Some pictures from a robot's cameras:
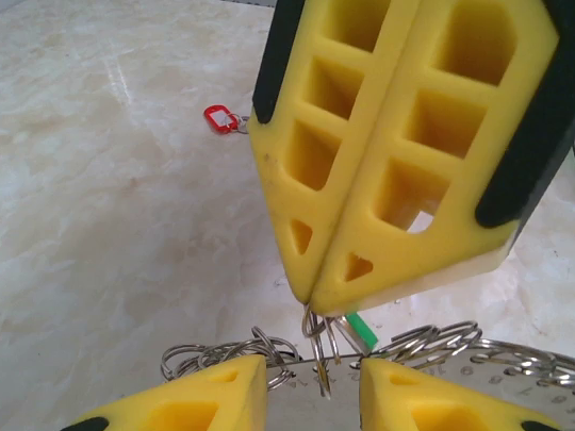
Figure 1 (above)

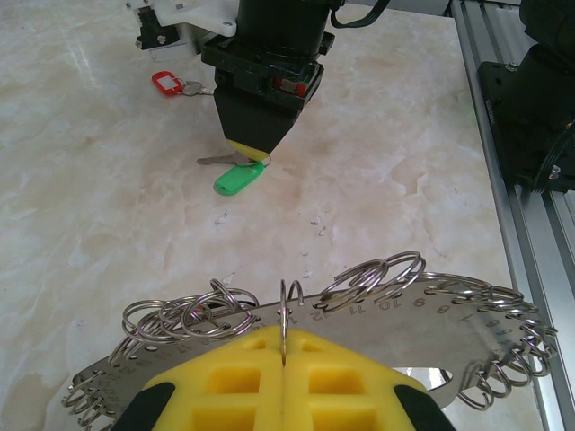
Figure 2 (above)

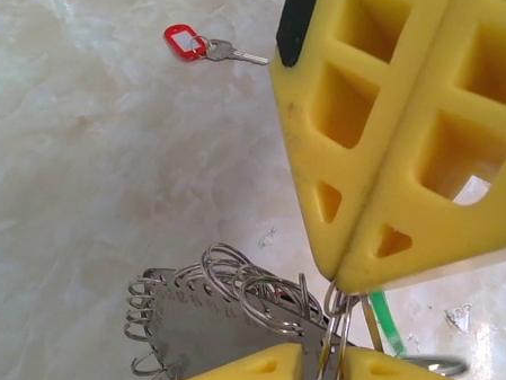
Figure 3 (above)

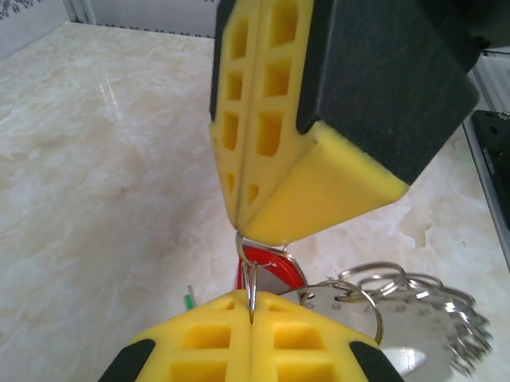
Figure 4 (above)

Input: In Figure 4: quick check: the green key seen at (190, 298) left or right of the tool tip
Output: Left.
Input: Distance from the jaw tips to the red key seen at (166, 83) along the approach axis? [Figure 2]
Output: 33 centimetres.
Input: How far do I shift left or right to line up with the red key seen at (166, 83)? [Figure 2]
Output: 12 centimetres left.
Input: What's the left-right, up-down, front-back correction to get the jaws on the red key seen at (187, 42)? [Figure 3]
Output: 11 centimetres left, 3 centimetres up and 30 centimetres forward.
